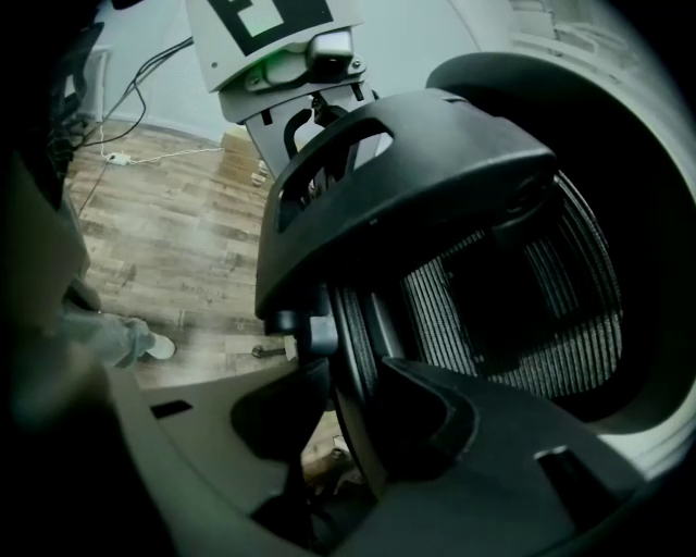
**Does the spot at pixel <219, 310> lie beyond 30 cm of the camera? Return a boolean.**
True

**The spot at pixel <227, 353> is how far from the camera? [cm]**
Approximately 67.5 cm

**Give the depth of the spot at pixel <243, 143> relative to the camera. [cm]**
Approximately 84.6 cm

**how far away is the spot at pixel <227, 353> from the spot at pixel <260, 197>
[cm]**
Approximately 119.2 cm

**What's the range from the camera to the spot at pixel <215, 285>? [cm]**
Approximately 76.0 cm

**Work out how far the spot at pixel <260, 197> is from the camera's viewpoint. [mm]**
Approximately 1186 mm

